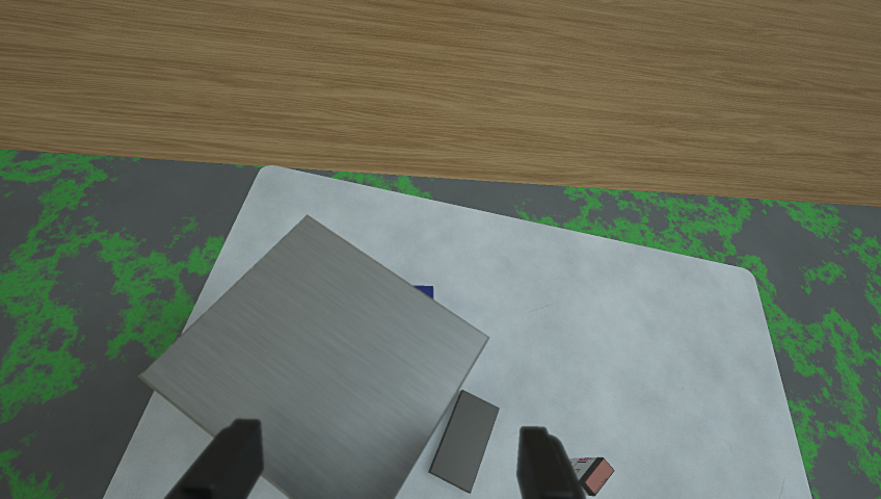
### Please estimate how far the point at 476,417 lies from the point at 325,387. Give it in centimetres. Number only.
19.5

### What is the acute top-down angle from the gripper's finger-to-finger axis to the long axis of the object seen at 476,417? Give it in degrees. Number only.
67

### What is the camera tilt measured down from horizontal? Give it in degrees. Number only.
60

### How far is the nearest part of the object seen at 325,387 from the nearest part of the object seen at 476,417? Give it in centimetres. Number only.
2.0

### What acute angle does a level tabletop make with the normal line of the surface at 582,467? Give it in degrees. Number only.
0

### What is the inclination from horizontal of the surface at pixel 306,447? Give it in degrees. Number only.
0

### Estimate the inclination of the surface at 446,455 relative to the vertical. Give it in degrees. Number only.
90

